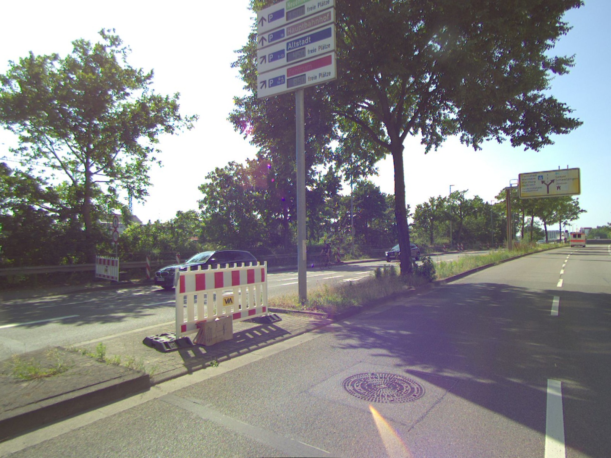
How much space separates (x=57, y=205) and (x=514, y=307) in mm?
19957

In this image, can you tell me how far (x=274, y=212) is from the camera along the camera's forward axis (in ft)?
112

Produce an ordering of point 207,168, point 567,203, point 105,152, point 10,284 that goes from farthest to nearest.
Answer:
point 567,203, point 207,168, point 105,152, point 10,284

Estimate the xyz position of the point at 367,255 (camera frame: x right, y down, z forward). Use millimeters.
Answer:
(5937, 2432, 36158)

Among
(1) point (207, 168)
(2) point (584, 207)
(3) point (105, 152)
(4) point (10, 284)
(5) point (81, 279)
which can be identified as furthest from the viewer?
(2) point (584, 207)

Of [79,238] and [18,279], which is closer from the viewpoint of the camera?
[18,279]

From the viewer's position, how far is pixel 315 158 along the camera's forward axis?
1805cm

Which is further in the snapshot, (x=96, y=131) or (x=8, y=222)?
(x=96, y=131)

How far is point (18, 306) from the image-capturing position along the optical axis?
999 cm

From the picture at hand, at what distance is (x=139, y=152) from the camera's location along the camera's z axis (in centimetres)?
2238

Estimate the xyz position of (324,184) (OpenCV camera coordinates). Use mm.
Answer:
(1458, -3357, 29551)

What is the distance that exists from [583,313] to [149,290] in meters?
12.2

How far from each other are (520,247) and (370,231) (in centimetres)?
1608

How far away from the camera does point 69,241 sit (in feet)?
55.9

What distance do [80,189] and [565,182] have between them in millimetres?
36532

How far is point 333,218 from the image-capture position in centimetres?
4286

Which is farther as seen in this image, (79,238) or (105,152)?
(105,152)

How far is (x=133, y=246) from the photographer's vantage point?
19914 millimetres

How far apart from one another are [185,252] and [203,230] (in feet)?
23.9

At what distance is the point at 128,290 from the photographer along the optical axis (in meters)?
13.3

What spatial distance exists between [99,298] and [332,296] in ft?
23.9

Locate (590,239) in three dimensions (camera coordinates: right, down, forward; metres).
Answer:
(49.76, 1.77, 66.66)

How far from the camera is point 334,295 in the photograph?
877 cm
